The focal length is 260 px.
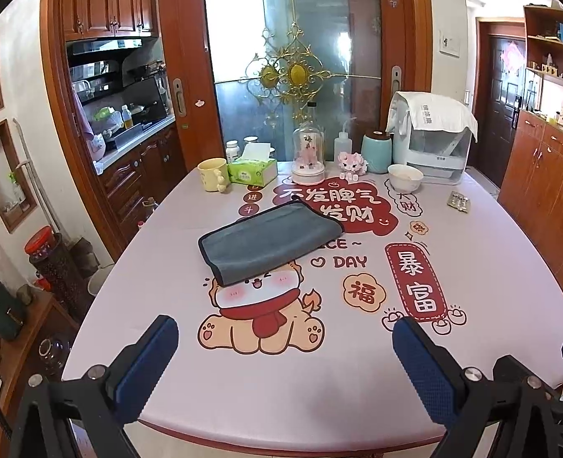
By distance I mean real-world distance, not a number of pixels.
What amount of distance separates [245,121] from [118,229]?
1.052m

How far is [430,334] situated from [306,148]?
25.15 inches

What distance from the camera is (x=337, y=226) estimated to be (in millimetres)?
564

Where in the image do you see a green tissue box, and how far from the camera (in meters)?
(252, 169), 0.770 meters

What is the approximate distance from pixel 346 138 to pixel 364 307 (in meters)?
0.605

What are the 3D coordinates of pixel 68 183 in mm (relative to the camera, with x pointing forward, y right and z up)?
(1047, -1182, 277)

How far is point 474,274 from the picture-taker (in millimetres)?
442

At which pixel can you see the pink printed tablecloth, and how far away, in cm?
(492, 263), 46.0 cm

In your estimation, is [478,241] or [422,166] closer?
[478,241]

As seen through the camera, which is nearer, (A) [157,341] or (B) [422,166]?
(A) [157,341]

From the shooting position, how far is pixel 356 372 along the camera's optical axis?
0.323 m

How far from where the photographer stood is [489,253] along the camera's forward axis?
0.489 meters

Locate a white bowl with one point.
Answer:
[405, 176]

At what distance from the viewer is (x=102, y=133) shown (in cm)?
134.3

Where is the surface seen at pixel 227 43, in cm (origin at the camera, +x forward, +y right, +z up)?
(73.3, -19.4, 67.1)

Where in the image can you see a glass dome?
[308,155]

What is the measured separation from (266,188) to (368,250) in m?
0.388

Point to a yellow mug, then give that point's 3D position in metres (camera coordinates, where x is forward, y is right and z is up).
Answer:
(212, 174), at (0.741, -0.205, 0.165)

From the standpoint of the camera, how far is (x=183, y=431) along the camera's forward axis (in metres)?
0.259

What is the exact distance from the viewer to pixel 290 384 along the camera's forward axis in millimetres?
317

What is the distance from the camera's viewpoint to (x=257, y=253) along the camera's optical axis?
525 millimetres

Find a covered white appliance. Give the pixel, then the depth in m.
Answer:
[429, 141], 0.694 m

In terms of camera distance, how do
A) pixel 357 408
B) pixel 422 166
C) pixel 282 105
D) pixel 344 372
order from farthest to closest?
pixel 282 105, pixel 422 166, pixel 344 372, pixel 357 408
